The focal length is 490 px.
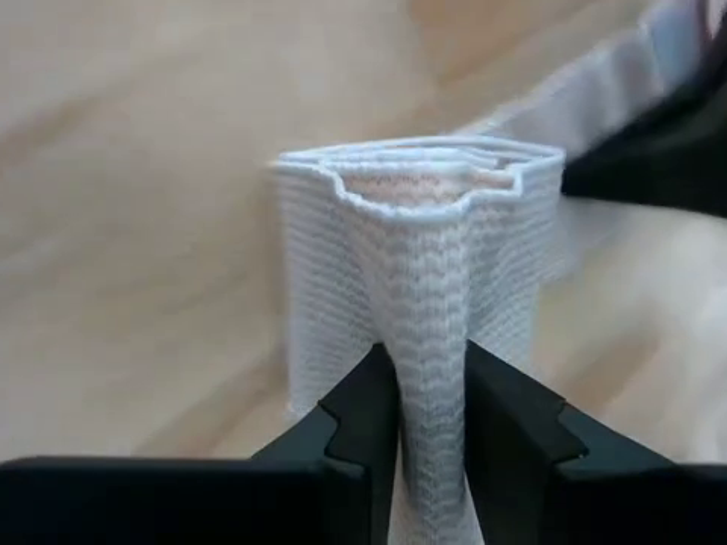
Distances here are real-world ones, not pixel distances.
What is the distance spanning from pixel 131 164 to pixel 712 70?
0.605 feet

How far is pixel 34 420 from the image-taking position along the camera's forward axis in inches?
5.05

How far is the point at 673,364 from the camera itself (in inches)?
10.50

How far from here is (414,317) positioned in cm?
8.9

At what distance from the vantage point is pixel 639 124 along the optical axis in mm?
178

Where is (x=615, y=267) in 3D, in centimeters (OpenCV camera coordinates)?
(12.0, -0.3, 23.0)

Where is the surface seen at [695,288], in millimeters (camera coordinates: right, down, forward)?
(185, 9, 265)

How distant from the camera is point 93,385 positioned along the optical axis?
0.437ft

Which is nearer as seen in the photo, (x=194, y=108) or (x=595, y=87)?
(x=194, y=108)

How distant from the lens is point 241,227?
0.14 metres

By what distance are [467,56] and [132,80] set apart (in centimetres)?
10.9

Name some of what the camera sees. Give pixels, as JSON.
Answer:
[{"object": "loose coil", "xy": [417, 259]}]

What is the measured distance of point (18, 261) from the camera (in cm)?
12.1

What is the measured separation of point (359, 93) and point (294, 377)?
0.305ft

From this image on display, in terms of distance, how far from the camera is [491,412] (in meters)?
0.08

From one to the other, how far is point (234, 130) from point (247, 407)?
0.08 metres

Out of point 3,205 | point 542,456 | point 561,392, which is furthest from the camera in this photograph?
point 561,392

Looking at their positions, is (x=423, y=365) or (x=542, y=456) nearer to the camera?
(x=542, y=456)
